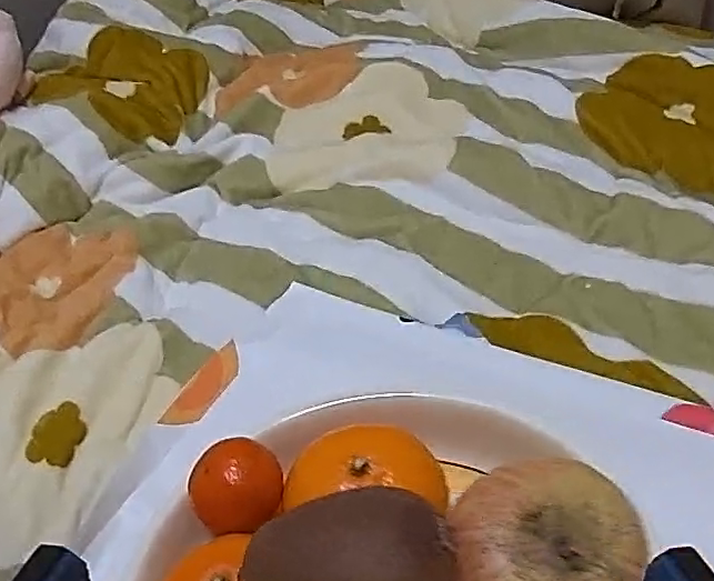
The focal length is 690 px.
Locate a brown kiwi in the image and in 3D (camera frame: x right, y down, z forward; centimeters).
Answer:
(353, 571), at (-0.1, 7.7, 17.7)

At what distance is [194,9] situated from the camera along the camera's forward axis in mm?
1147

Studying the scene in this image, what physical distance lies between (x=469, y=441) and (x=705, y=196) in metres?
0.57

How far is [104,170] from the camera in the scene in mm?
877

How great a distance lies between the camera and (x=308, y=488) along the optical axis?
0.764 ft

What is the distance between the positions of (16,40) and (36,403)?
59.1 centimetres

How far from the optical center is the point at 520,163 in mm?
750

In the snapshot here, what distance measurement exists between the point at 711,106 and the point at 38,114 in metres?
0.91

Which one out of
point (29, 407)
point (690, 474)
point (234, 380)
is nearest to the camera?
point (690, 474)

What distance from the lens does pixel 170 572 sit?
0.22 meters

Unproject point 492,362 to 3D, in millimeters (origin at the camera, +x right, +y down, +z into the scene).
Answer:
(69, 36, 341)

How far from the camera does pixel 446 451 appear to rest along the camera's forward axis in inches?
10.93

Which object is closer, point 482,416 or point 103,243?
point 482,416

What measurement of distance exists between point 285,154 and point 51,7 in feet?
2.18

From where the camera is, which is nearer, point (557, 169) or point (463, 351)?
point (463, 351)

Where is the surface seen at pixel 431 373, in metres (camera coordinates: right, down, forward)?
(0.037, 0.041, 0.335)

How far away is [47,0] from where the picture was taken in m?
1.11

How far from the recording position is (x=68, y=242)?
806 mm

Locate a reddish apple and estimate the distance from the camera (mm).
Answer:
(547,560), 183 mm
